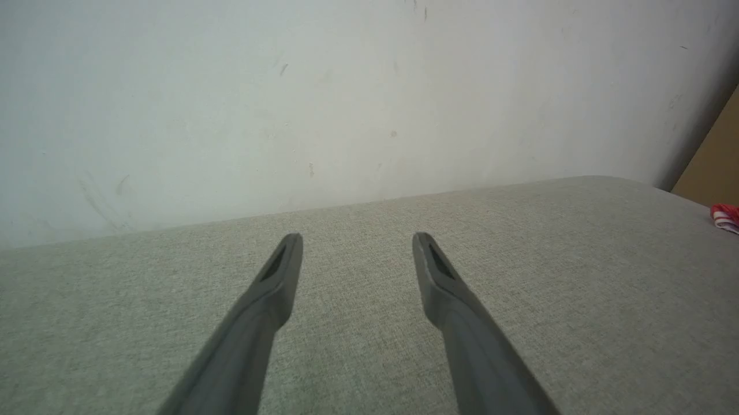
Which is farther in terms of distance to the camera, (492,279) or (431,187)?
(431,187)

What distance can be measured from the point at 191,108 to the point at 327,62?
0.16 m

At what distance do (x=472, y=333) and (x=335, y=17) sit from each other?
35.4cm

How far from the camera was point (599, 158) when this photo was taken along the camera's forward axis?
630mm

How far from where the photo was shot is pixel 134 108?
0.29 m

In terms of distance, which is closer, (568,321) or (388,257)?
(568,321)

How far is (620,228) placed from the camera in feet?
0.78

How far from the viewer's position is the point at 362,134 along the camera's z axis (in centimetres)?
39.8

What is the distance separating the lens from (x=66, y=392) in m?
0.12

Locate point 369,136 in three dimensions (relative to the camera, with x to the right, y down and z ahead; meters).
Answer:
(0.003, -0.091, 0.403)

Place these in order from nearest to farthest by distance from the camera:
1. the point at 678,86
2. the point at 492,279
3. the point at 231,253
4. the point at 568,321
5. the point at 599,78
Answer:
1. the point at 568,321
2. the point at 492,279
3. the point at 231,253
4. the point at 599,78
5. the point at 678,86

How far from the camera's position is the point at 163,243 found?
0.753 ft

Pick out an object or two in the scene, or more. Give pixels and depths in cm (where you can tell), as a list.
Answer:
- pale wall (346, 104): 37.0 cm
- garment (727, 218)

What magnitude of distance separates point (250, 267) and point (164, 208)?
9.06 inches

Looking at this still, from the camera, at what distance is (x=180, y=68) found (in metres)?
0.29

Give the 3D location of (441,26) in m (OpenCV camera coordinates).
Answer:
(0.097, -0.228, 0.366)

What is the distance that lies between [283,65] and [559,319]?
13.49 inches

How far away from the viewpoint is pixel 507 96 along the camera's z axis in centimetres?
45.6
